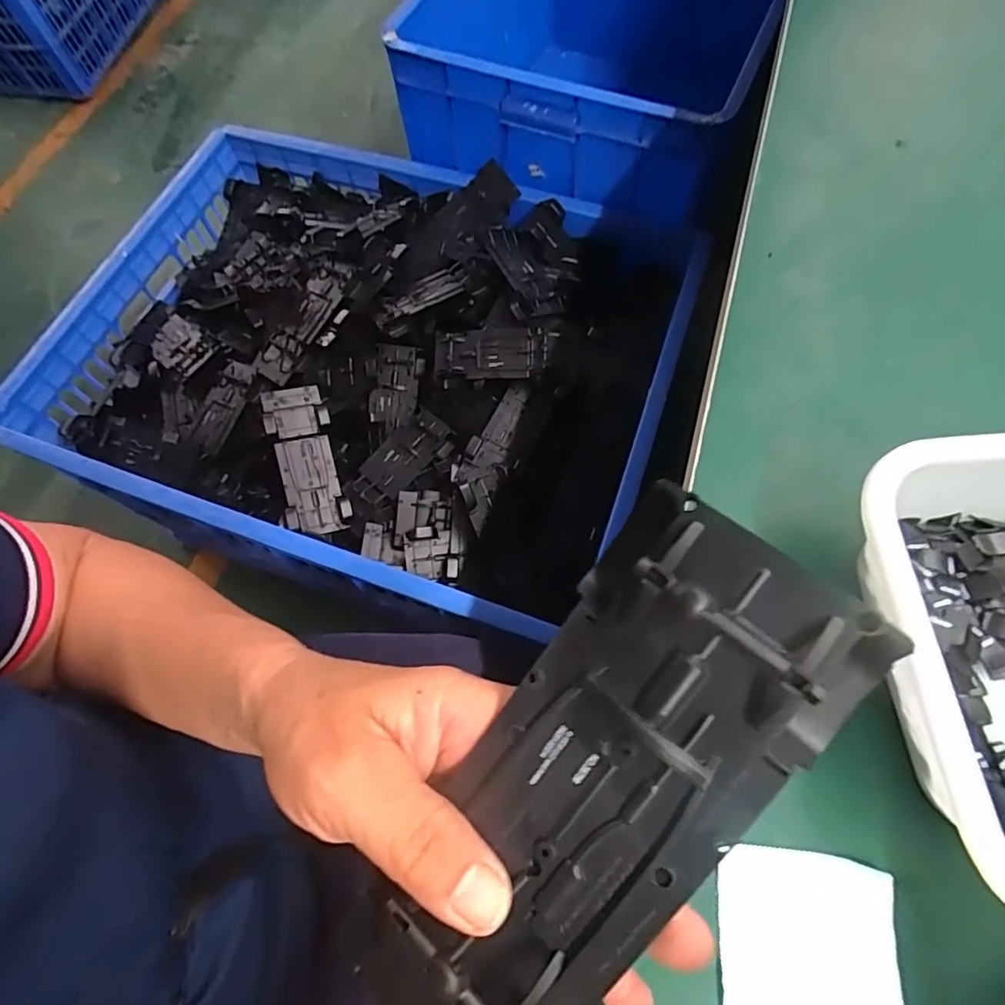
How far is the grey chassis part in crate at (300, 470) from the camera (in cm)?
73.5
